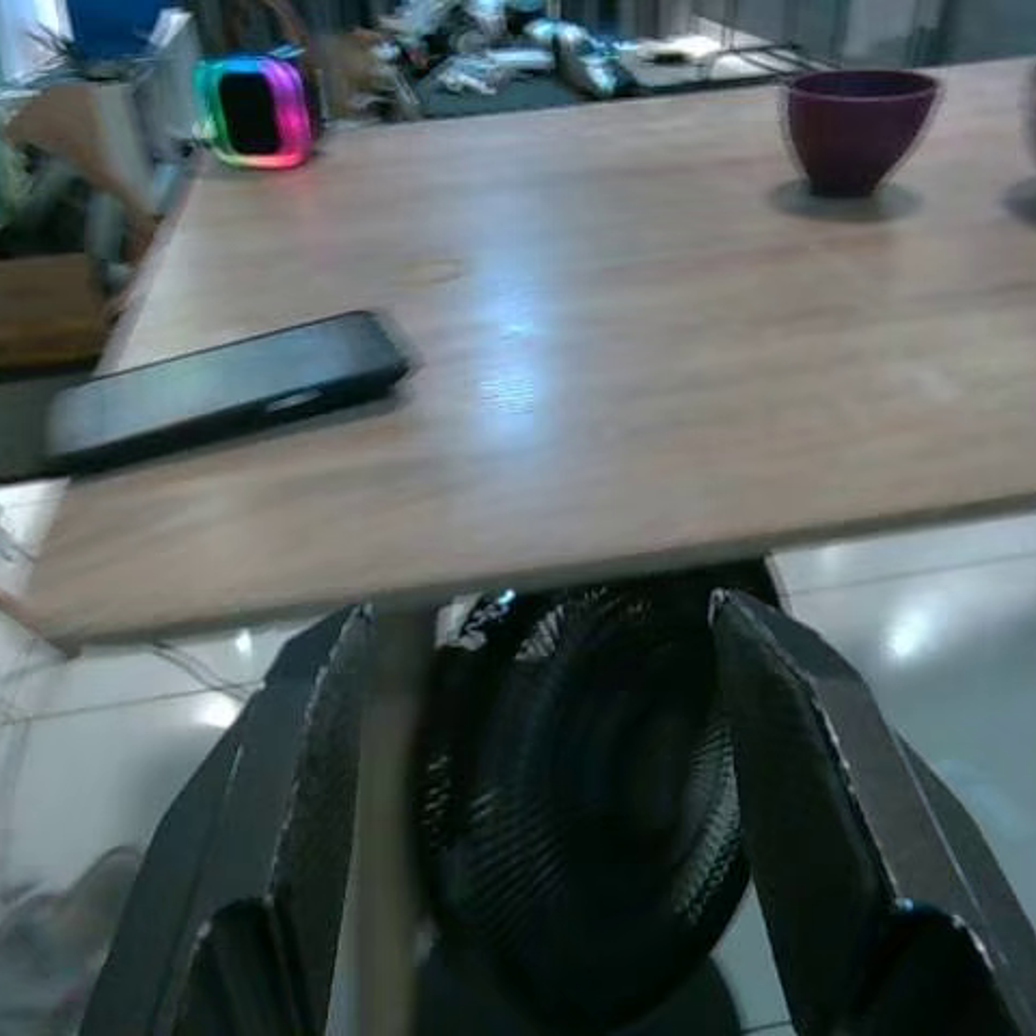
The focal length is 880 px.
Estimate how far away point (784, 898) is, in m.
0.082
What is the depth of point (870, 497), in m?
0.286
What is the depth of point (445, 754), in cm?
45.8
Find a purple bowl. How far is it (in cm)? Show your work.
Location: (860, 150)
Opposite edges: (791, 132), (918, 132)
Apparent size = 918 - 791 = 127 px
True size ≈ 7.2 cm
Depth = focal length * true size / apparent size = 880 * 7.2 / 127 = 49.9 cm
